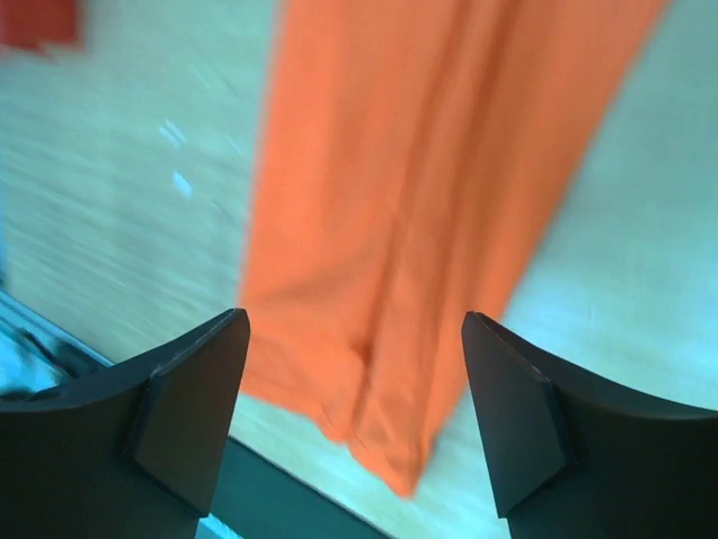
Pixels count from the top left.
Q: So how far away from us is the spot at pixel (454, 355) in this picture in inches? Digits only.
A: 10.1
Q: Is the spot at pixel (450, 512) nearer to the camera than the spot at pixel (580, 85), or the other way round?
A: spot at pixel (580, 85)
Q: What distance separates the spot at pixel (381, 78) from the camera in inches? Digits only.
A: 9.8
Q: The spot at pixel (86, 161): more than 30 inches from the lens or not? Return a boolean.
A: false
Q: If I drew a straight line from the spot at pixel (450, 512) to the spot at pixel (86, 161), how long would it be in inches? Digits only.
A: 17.6
Q: Who's farther from the camera here, the spot at pixel (481, 410) or the spot at pixel (72, 27)?
A: spot at pixel (72, 27)
Q: How far is the spot at pixel (72, 27) to the spot at pixel (481, 410) in inches? Digits only.
A: 18.1
